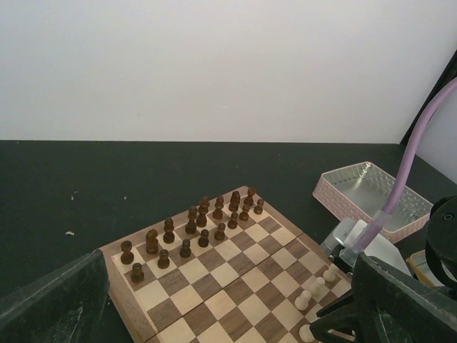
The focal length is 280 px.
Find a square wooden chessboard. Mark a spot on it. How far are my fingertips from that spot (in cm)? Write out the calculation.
Where the fingertips would meet: at (231, 270), depth ≈ 9.6 cm
Square wooden chessboard: at (233, 292), depth ≈ 35.6 cm
Forward = object depth - fingertip depth = 35.6 - 9.6 = 26.0 cm
Right of the fingertips ≈ 0.5 cm
Down from the fingertips ≈ 11.9 cm
Straight-line distance = √(forward² + right² + down²) = √(26.0² + 0.5² + 11.9²) = 28.6 cm
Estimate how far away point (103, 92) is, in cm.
59.2
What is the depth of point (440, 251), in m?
0.160
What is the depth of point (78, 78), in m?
0.562
